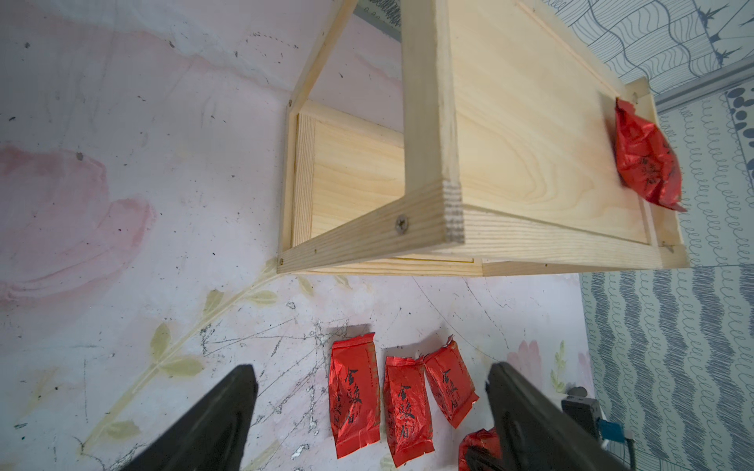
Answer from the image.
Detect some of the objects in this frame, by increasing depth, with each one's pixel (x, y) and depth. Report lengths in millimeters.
1. wooden shelf rack: [502, 163]; 139 mm
2. red foil packet: [645, 161]; 217 mm
3. red foil packet: [354, 392]; 269 mm
4. red foil packet: [409, 430]; 288 mm
5. red foil packet: [452, 386]; 338 mm

